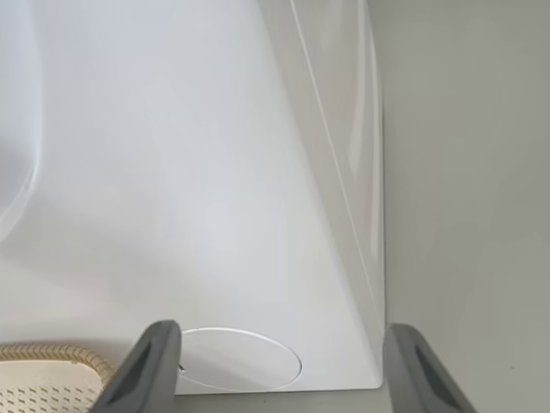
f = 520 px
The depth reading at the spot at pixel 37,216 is 27.1 centimeters.
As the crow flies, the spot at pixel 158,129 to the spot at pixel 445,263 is 33.7 centimeters.
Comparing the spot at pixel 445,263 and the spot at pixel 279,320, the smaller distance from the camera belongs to the spot at pixel 279,320.
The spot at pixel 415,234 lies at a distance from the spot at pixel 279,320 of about 23.2 centimeters.
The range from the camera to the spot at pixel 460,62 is 66.3 centimeters.
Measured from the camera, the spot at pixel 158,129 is 22.1 centimeters away.
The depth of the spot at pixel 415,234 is 50.4 centimeters.
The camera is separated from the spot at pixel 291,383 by 38.7 centimeters.
